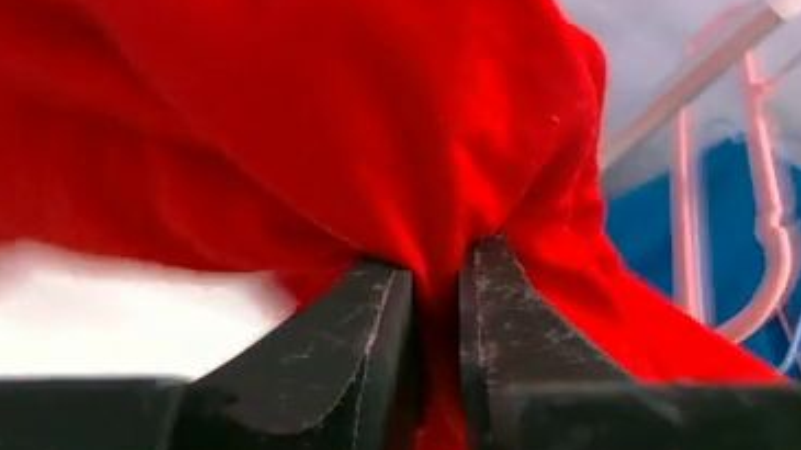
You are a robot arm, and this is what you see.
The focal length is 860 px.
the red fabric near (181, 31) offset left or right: left: 4.1 centimeters
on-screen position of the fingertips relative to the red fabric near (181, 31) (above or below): below
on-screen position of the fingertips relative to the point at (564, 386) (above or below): above
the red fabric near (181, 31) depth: 13.7 centimeters
